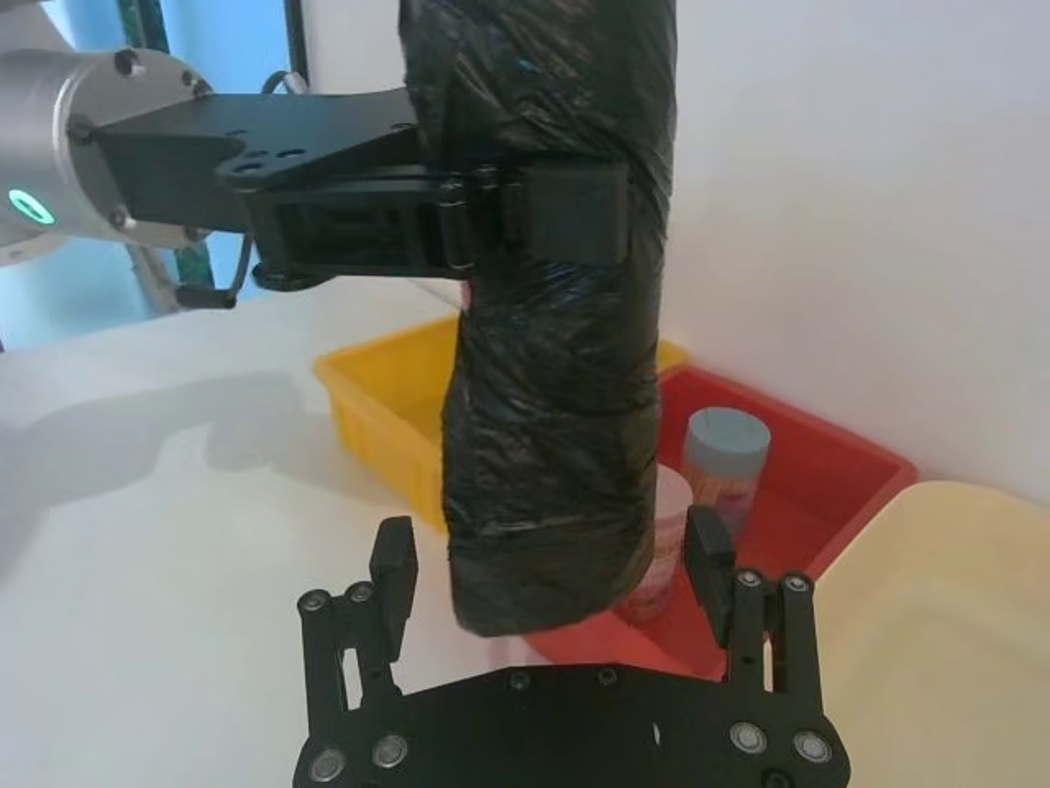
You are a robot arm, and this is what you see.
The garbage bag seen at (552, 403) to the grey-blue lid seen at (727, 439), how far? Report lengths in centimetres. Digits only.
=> 26.3
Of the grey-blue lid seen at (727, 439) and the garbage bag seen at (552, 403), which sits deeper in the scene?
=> grey-blue lid
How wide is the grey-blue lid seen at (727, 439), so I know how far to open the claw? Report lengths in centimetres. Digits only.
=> 4.6
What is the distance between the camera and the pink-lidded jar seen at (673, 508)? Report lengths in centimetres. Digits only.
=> 32.9
